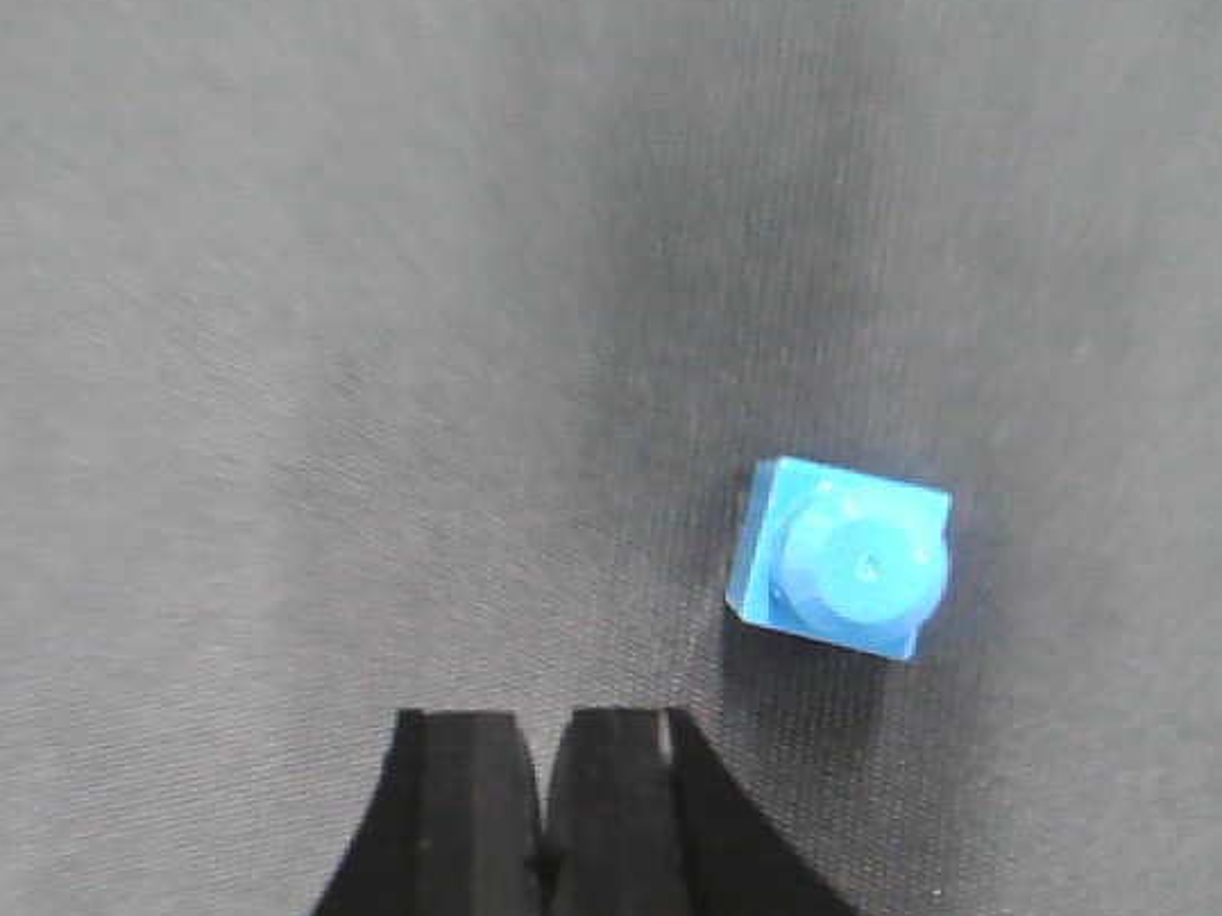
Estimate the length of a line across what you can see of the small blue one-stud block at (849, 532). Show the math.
Actual size ~ 3.1 cm
Opposite edges: (823, 641), (864, 473)
Size in pixels = sqrt((864 - 823)**2 + (641 - 473)**2) = 173 px
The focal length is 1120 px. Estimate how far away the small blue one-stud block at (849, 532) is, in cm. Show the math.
Distance from the camera = focal length * actual size / size in pixels = 1120 * 3.1 / 173 = 20.1 cm
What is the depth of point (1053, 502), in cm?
22.9
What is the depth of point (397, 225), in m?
0.240
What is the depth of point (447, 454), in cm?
23.8
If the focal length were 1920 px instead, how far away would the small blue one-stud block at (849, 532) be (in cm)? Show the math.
Distance from the camera = focal length * actual size / size in pixels = 1920 * 3.1 / 173 = 34.4 cm
